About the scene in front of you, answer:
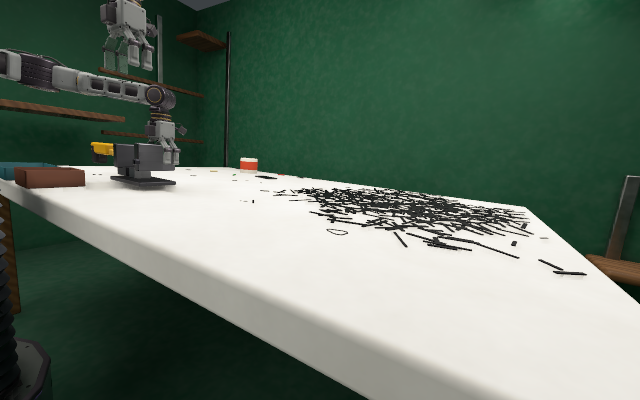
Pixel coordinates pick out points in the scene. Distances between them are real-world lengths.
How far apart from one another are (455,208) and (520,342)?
0.886m

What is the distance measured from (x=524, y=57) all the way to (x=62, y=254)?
3.483 m

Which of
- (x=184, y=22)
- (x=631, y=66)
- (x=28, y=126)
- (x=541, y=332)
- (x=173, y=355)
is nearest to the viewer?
(x=541, y=332)

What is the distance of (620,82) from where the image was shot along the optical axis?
1373 mm

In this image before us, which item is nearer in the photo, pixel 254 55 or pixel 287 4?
pixel 287 4

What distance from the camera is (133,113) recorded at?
102.26 inches

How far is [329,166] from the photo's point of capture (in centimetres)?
229.7

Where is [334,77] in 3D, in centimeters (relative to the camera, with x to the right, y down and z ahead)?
(11.9, -100.8, 219.3)

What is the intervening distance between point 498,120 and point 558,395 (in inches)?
72.25

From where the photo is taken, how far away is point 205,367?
1124 millimetres

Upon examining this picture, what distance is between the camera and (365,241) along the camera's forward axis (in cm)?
55.1

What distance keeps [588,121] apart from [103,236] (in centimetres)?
216.2

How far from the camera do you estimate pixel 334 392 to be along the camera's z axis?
1.056m

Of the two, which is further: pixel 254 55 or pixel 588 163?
pixel 254 55

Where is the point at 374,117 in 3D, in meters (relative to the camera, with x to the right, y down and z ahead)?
(0.420, -0.636, 2.053)

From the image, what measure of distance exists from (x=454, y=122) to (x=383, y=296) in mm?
1779

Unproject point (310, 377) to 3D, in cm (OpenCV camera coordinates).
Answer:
(-4.0, 74.5, 111.8)

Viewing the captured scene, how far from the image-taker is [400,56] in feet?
6.275

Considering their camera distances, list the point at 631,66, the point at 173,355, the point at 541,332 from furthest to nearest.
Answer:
the point at 631,66, the point at 173,355, the point at 541,332

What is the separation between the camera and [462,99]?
174.1cm

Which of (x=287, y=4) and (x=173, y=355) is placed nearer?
(x=173, y=355)

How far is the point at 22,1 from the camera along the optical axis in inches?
74.85

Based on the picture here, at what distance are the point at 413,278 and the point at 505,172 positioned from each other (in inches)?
65.02
